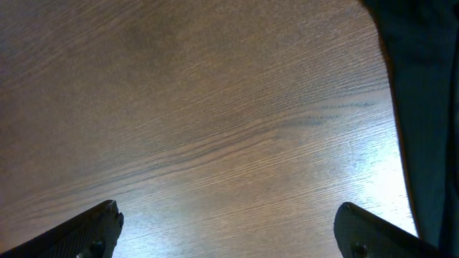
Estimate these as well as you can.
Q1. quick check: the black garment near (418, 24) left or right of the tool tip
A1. right

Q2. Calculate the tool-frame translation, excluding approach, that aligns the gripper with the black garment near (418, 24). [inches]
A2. 6.4 in to the right; 2.8 in up

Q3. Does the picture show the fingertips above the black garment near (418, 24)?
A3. no

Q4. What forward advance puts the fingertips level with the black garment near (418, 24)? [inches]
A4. about 5.7 in

